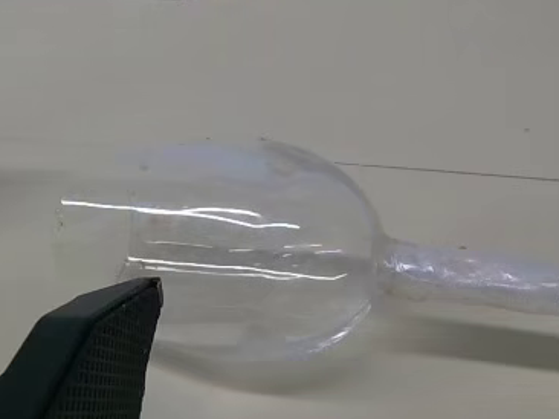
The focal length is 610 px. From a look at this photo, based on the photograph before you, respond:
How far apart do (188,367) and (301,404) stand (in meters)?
0.041

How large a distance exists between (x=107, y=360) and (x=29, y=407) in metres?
0.016

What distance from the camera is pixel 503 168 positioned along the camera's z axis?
27.8 cm

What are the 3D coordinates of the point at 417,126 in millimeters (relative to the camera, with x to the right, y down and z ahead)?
(73, -44, 319)

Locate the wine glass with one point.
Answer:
[278,254]

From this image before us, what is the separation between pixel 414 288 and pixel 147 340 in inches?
4.69

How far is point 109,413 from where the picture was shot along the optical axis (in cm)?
7.6

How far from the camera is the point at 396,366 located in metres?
0.188

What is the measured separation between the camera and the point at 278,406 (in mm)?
185

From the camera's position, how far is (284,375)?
0.193 m

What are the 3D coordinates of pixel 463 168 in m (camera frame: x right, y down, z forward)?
(0.086, -0.019, 0.281)

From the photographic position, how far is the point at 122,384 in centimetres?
8.3

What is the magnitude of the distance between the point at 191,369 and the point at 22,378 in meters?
0.140

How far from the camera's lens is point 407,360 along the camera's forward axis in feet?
0.622

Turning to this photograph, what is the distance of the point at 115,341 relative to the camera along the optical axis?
8.1cm
